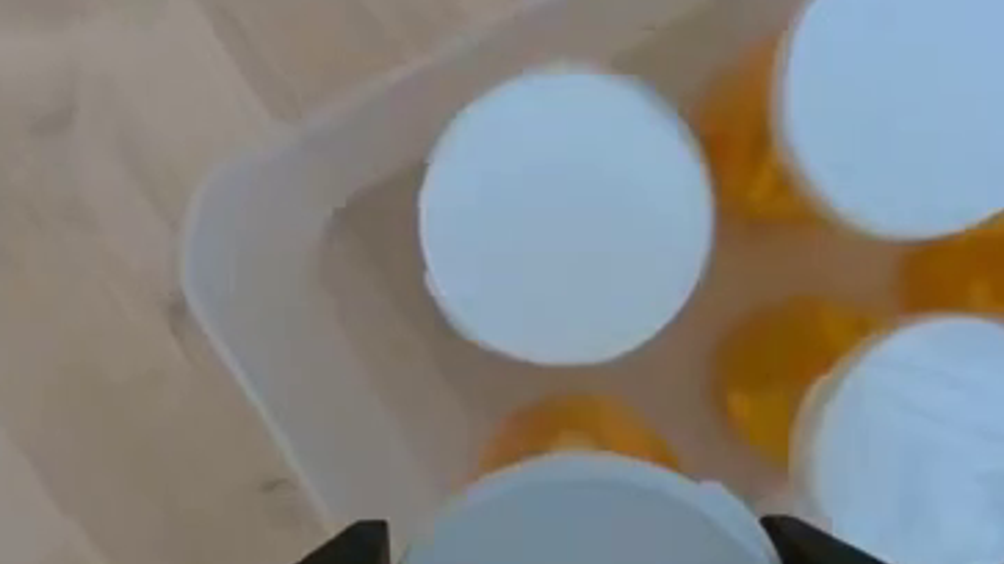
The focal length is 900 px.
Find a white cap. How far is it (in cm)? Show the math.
Position in the image: (568, 189)
Opposite edges: (419, 217), (712, 217)
Size in the image = 712 − 419 = 293 px
Real size ≈ 4.4 cm
Depth = focal length × real size ÷ size in the image = 900 × 4.4 ÷ 293 = 13.5 cm
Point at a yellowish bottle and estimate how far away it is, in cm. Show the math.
Position in the image: (789, 341)
Opposite edges: (735, 432), (824, 299)
Size in the image = √((824 − 735)² + (432 − 299)²) = 160 px
Real size ≈ 3.6 cm
Depth = focal length × real size ÷ size in the image = 900 × 3.6 ÷ 160 = 20.2 cm
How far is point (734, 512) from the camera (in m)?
0.096
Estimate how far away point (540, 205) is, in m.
0.134
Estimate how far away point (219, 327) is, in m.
0.202
